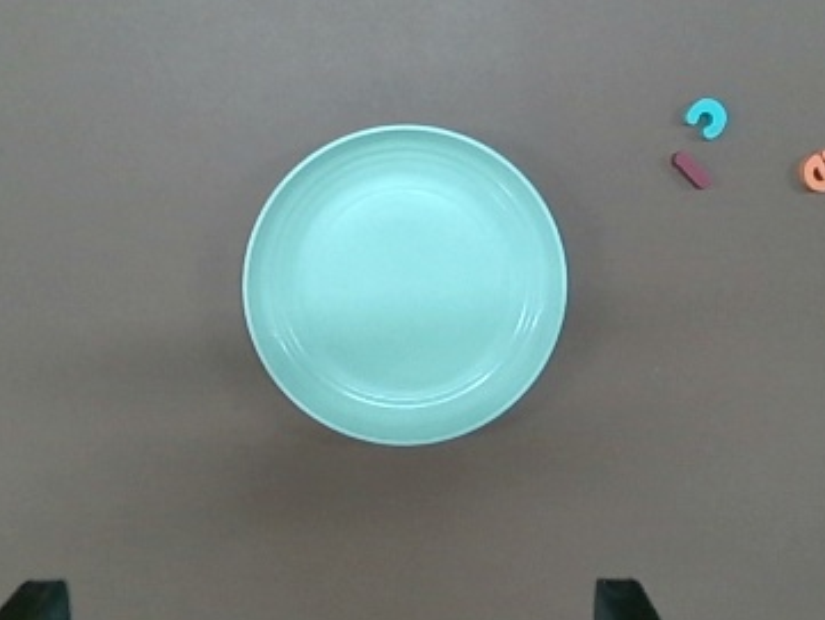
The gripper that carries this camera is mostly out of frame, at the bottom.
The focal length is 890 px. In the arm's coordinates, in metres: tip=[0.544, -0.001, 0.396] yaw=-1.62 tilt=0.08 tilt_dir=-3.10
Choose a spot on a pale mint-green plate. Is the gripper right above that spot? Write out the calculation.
Pale mint-green plate: pixel (407, 264)
Spot straight below the gripper: (370, 257)
Gap right in the picture ~ 0.023 m
Gap up in the picture ~ -0.005 m
Picture right, in the arm's axes = (cos(yaw), sin(yaw)) = (cos(-1.62), sin(-1.62)) = (-0.049, -0.999)
Picture up, in the arm's axes = (-sin(yaw), cos(yaw)) = (0.999, -0.049)
Move = gap right * picture right + gap up * picture up = 0.023 * (-0.049, -0.999) + (-0.005) * (0.999, -0.049) = (-0.006, -0.023) m
New position = tip + move = (0.544, -0.001) + (-0.006, -0.023) = (0.538, -0.024) m
Length of the move = sqrt((-0.006)**2 + (-0.023)**2) = 0.024 m
Lined up (within 0.02 m)? 0.024 >= 0.02, so no
